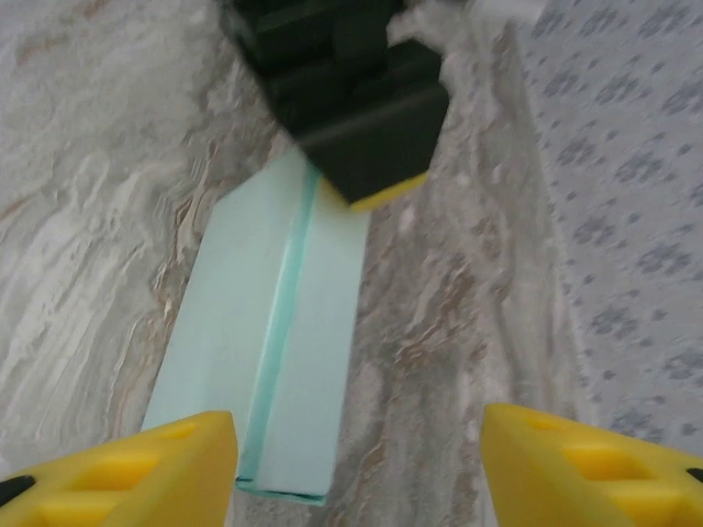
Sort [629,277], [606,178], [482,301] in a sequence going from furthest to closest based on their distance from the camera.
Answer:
[606,178] > [629,277] > [482,301]

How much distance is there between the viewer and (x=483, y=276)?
0.426 metres

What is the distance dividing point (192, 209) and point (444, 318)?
0.225 metres

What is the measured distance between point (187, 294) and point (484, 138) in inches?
15.76

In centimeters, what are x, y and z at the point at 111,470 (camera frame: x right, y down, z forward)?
(-4.0, 3.5, 7.1)

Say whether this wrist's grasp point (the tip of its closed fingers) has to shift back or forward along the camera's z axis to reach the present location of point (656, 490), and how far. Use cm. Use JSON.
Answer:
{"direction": "back", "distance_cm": 3.5}

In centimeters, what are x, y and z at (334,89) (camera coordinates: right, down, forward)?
(-0.6, -5.8, 14.3)

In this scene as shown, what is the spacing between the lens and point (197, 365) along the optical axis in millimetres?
190

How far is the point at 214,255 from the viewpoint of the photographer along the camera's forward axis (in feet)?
0.752

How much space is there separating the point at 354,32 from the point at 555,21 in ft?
2.187

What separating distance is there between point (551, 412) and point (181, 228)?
39.0cm

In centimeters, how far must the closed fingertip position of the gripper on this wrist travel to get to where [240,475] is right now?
6.1

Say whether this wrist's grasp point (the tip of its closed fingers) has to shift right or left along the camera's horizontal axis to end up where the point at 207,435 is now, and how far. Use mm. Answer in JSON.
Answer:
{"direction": "left", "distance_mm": 28}

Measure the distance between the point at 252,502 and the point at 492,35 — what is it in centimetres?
63.8

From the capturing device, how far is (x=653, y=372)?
0.456 meters

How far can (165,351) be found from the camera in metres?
0.232

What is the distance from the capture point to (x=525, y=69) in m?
0.669

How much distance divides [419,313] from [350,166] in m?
0.224

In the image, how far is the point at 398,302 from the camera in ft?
1.138

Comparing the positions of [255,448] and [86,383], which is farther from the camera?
[86,383]

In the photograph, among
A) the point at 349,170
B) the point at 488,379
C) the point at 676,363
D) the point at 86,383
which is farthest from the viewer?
the point at 676,363

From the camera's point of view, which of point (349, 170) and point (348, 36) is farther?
point (349, 170)

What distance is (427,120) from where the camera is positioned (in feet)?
0.505

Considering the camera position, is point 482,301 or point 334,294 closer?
point 334,294

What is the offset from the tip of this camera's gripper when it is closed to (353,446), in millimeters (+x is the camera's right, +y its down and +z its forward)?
(-1, 86, 192)

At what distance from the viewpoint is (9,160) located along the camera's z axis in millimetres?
214

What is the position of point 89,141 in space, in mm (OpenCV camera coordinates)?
(-148, -69, 239)
